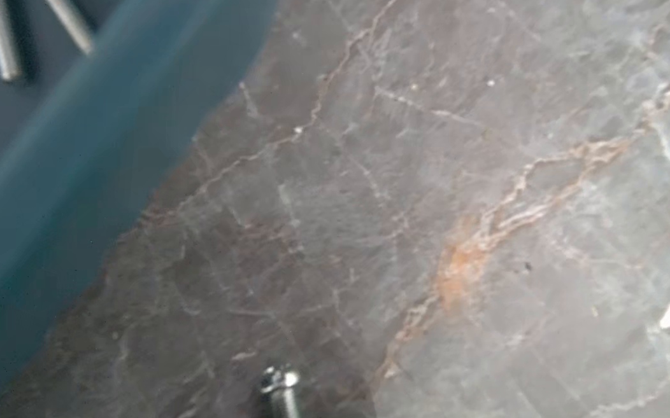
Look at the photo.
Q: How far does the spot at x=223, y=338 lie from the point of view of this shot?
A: 0.095 meters
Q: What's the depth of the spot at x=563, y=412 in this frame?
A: 0.107 meters
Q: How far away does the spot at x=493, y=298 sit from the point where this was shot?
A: 0.106 meters
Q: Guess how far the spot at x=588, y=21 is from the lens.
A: 0.113 meters
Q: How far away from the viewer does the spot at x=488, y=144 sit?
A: 0.108 meters
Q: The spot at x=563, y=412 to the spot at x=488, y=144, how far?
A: 0.064 meters
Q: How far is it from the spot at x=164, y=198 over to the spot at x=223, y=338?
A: 0.032 meters
